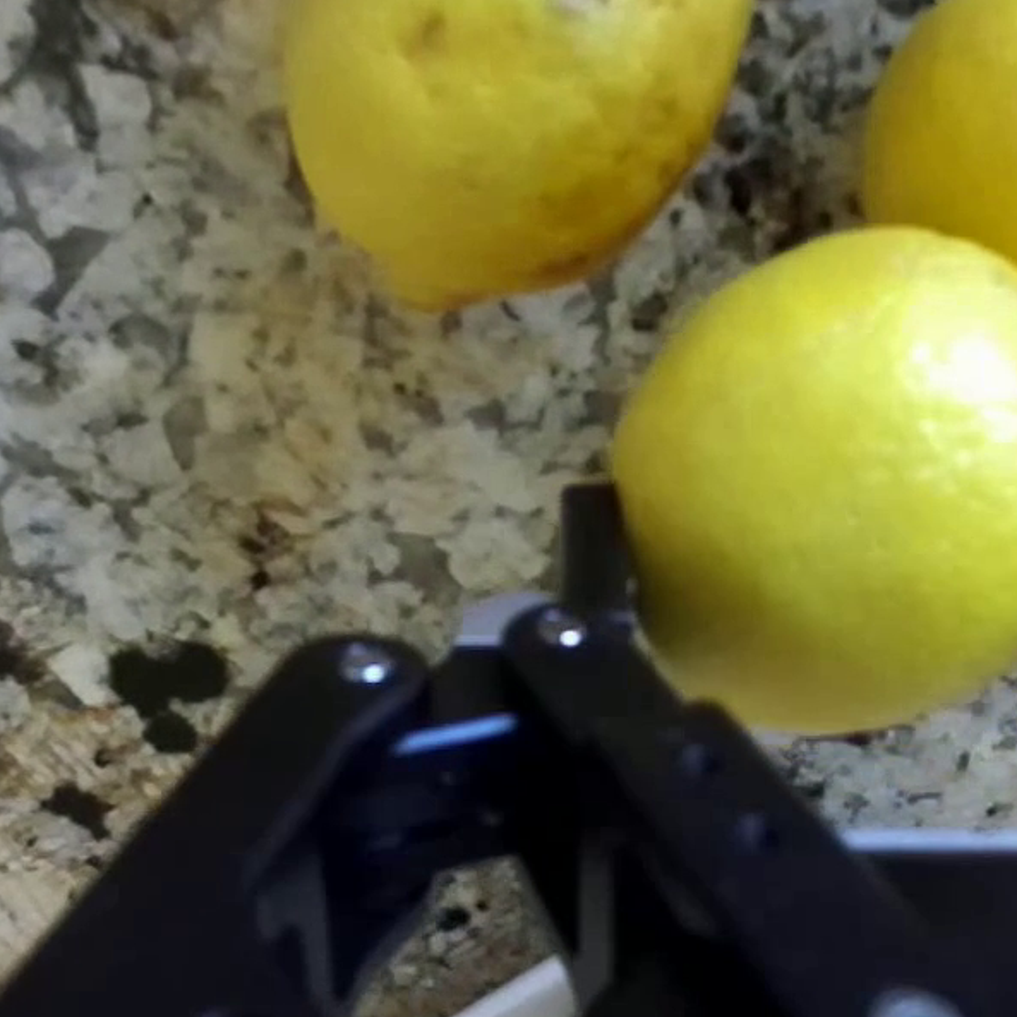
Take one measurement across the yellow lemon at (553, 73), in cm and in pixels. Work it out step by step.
Physical size ~ 5.4 cm
Opposite edges: (283, 73), (733, 73)
Apparent size = 733 - 283 = 450 px
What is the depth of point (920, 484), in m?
0.133
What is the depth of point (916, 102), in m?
0.165
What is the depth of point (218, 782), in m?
0.099
